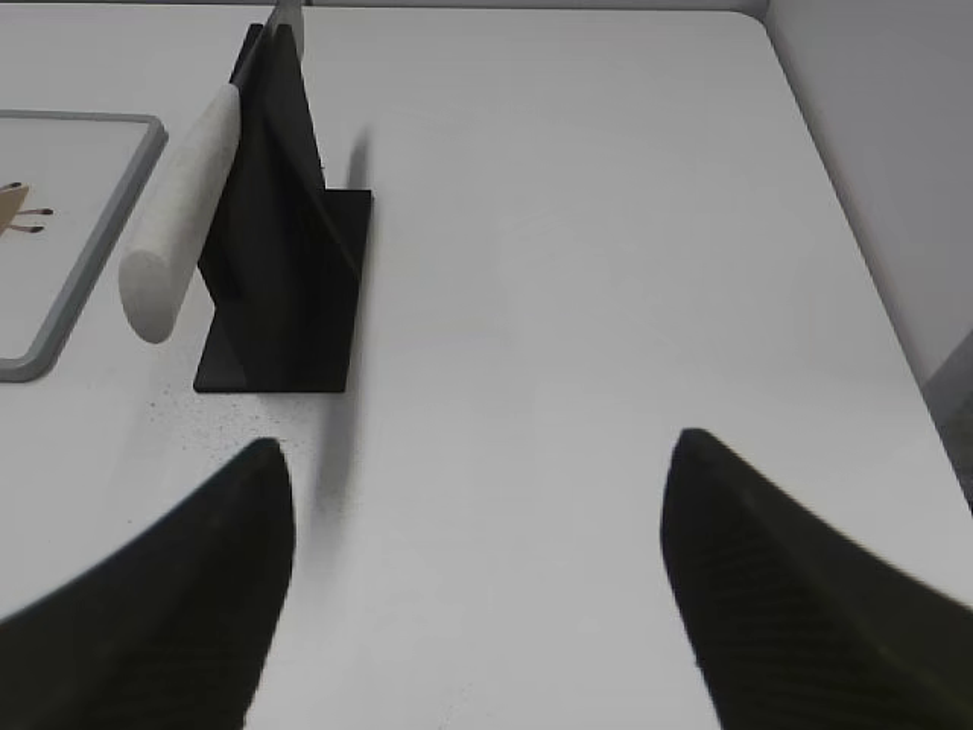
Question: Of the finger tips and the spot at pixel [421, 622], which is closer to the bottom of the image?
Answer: the spot at pixel [421, 622]

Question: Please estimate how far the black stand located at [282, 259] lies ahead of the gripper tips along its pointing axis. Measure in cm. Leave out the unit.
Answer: 26

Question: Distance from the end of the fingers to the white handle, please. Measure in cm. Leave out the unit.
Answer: 18

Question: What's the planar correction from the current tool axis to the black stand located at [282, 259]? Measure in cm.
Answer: 10 to the left and 5 down

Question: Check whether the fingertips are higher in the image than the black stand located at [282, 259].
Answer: no

